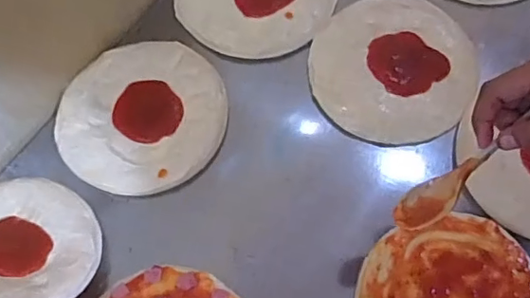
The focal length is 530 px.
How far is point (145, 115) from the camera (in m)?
0.619
